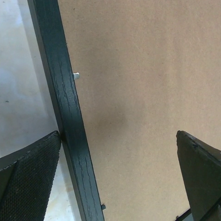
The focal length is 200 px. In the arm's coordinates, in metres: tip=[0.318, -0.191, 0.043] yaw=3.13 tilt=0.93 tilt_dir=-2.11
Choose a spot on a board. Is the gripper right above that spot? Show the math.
Board: pixel (169, 68)
Where the gripper would land: (102, 131)
Gap right in the image ≈ 0.076 m
Gap up in the image ≈ 0.057 m
Image right, in the arm's axes = (cos(yaw), sin(yaw)) = (cos(3.13), sin(3.13)) = (-1.000, 0.012)
Image up, in the arm's axes = (-sin(yaw), cos(yaw)) = (-0.012, -1.000)
Move = gap right * image right + gap up * image up = 0.076 * (-1.000, 0.012) + 0.057 * (-0.012, -1.000) = (-0.077, -0.056) m
New position = tip + move = (0.318, -0.191) + (-0.077, -0.056) = (0.241, -0.247) m
Length of the move = sqrt((-0.077)^2 + (-0.056)^2) = 0.095 m
Lined up (within 0.02 m)? 0.095 >= 0.02, so no
